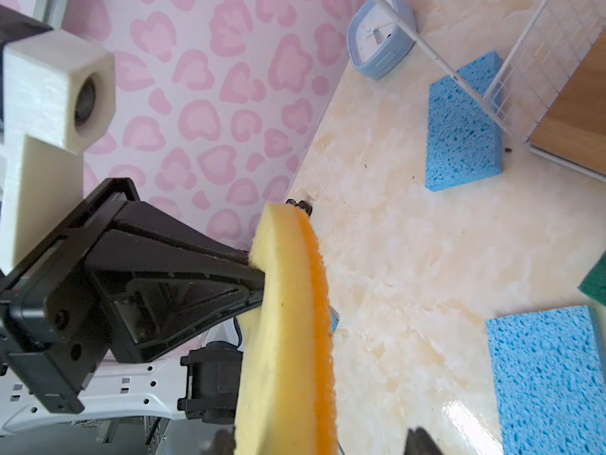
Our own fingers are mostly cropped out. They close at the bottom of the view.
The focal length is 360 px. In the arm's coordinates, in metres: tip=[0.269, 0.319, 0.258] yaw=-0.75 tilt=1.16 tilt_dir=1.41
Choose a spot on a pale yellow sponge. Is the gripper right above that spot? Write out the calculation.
Pale yellow sponge: pixel (285, 431)
Where the gripper would land: (318, 449)
Error right in the picture ~ -0.006 m
Error up in the picture ~ 0.004 m
Picture right, in the arm's axes = (cos(yaw), sin(yaw)) = (cos(-0.75), sin(-0.75)) = (0.732, -0.682)
Picture up, in the arm's axes = (-sin(yaw), cos(yaw)) = (0.682, 0.732)
Move = error right * picture right + error up * picture up = -0.006 * (0.732, -0.682) + 0.004 * (0.682, 0.732) = (-0.002, 0.007) m
New position = tip + move = (0.269, 0.319) + (-0.002, 0.007) = (0.267, 0.326) m
Distance to move = sqrt((-0.002)**2 + 0.007**2) = 0.007 m
Lined up (within 0.02 m)? 0.007 < 0.02, so yes
